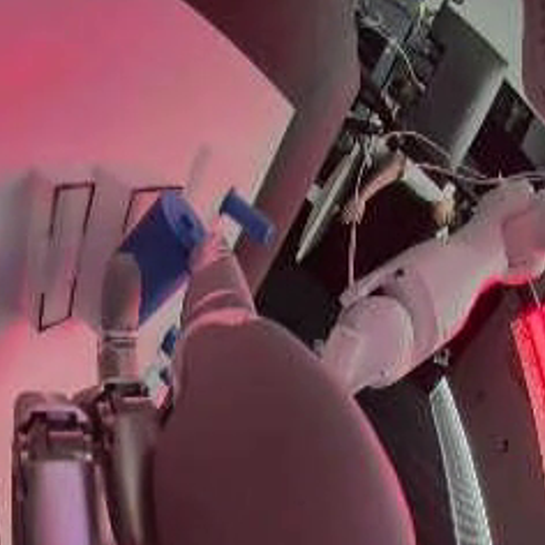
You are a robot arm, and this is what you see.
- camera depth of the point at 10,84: 6.6 centimeters
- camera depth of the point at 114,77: 10.5 centimeters
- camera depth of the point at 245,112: 22.9 centimeters
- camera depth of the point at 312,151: 52.0 centimeters
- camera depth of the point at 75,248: 10.8 centimeters
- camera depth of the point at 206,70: 16.1 centimeters
